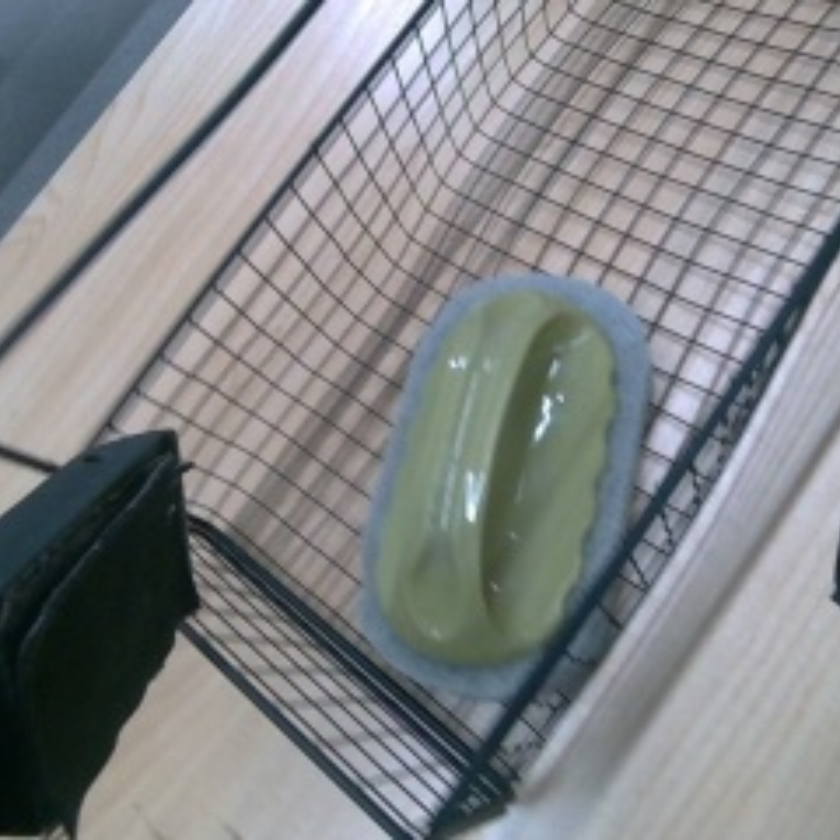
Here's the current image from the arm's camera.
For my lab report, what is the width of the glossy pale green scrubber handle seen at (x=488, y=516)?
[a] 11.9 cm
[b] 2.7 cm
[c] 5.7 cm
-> [c]
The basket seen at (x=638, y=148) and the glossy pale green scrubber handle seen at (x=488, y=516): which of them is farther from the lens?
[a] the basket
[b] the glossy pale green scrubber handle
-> [a]
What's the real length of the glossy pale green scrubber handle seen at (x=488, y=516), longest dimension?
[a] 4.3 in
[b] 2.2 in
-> [a]
